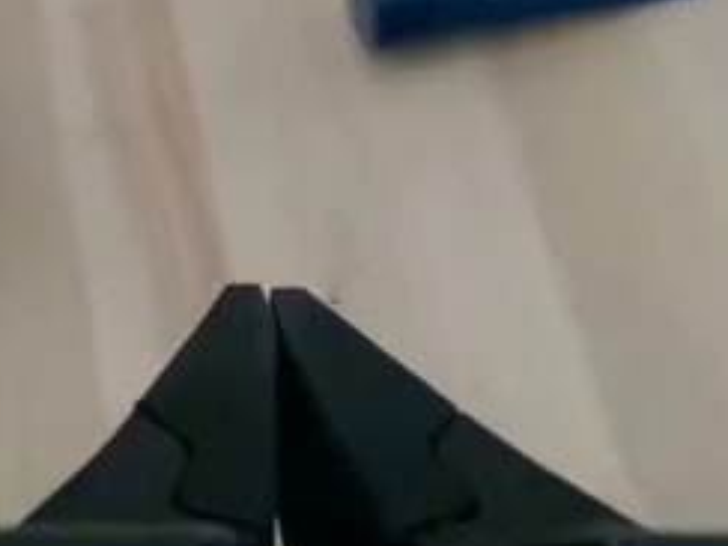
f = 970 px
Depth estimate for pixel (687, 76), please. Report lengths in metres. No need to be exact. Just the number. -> 0.31
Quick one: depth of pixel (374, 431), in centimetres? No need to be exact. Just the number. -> 7
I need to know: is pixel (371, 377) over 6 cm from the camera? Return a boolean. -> true
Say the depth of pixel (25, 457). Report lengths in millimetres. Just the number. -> 291
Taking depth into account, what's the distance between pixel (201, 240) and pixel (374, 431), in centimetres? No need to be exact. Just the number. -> 24
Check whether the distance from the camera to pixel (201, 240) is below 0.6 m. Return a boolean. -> true
